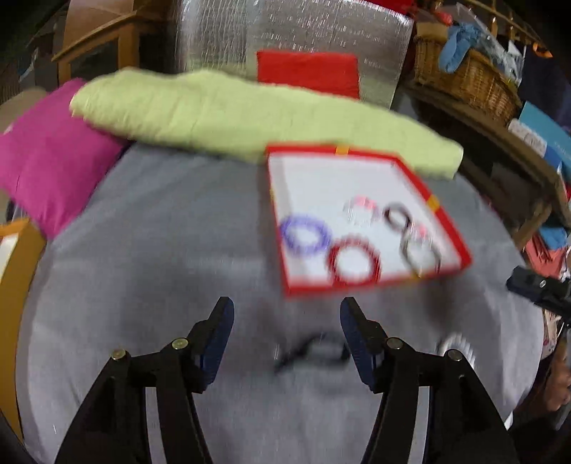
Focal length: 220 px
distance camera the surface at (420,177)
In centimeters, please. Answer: Around 42 centimeters.
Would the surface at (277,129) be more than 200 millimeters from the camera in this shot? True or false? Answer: true
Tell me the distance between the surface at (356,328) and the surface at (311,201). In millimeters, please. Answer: Just about 225 millimeters.
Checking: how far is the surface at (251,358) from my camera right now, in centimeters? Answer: Estimated at 16 centimeters.
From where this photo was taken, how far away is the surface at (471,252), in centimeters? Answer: It's roughly 28 centimeters from the lens.
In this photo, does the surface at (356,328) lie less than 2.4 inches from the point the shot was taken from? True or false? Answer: false
